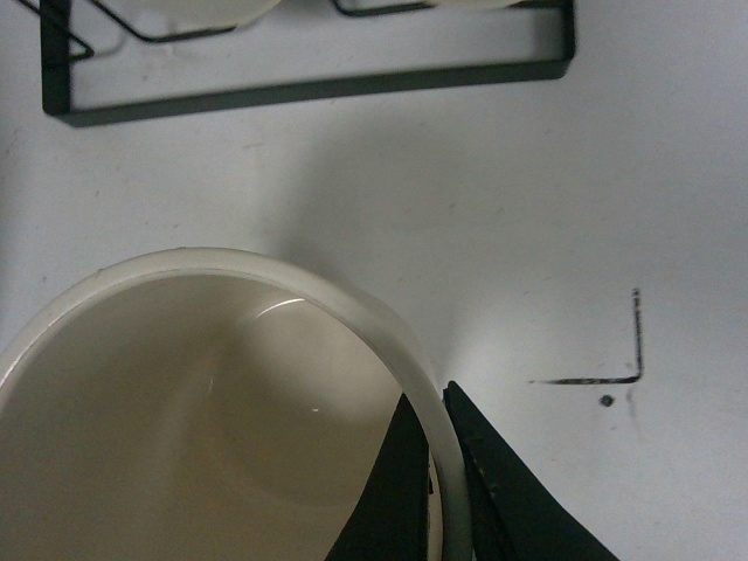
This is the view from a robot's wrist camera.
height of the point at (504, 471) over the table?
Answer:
12cm.
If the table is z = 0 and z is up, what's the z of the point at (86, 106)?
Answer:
0cm.
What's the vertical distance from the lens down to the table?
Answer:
19cm.
